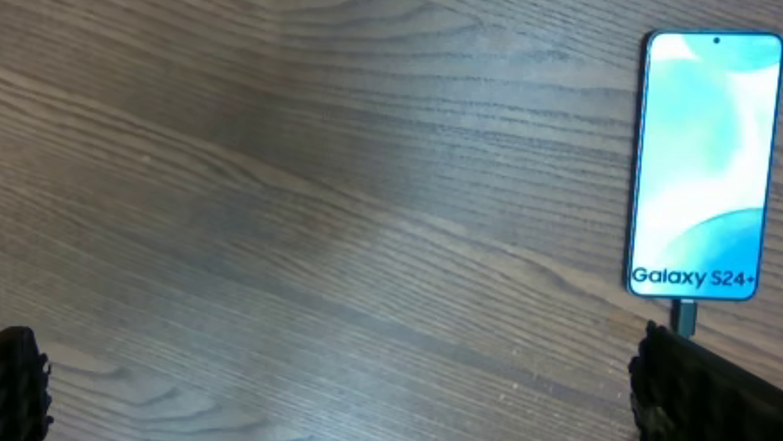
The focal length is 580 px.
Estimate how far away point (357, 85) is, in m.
0.351
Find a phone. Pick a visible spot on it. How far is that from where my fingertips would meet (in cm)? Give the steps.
Where the fingertips would meet: pixel (317, 363), depth ≈ 9.5 cm
Phone: pixel (714, 69), depth ≈ 32.9 cm
Forward = object depth - fingertip depth = 32.9 - 9.5 = 23.4 cm
Right of the fingertips ≈ 22.3 cm
Down from the fingertips ≈ -8.4 cm
Straight-line distance = sqrt(forward^2 + right^2 + down^2) = sqrt(23.4^2 + 22.3^2 + (-8.4)^2) = 33.4 cm
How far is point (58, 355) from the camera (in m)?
0.384
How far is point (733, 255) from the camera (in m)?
0.340
